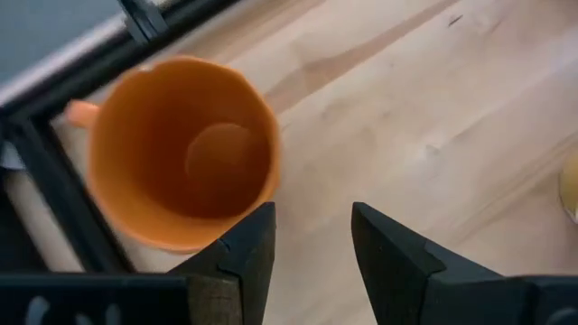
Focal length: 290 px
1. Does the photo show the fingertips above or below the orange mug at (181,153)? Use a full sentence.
The fingertips appear below the orange mug at (181,153) in the photo.
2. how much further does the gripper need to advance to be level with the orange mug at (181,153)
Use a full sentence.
The gripper's remaining advance to be level with the orange mug at (181,153) is 4.1 in.
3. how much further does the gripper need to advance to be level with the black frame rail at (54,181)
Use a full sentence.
The gripper's remaining advance to be level with the black frame rail at (54,181) is 4.0 in.
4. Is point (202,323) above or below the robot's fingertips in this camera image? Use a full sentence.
In the camera image, point (202,323) is below the robot's fingertips.
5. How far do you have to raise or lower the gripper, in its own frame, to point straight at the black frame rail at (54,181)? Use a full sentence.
The up/down offset of the black frame rail at (54,181) from the tool axis, in the gripper frame, is 1.2 in down.
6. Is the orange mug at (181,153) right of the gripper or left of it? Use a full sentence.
To grasp the orange mug at (181,153), the jaws have to slide left.
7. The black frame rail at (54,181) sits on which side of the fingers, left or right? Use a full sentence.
For alignment with the black frame rail at (54,181), the direction of travel is left.
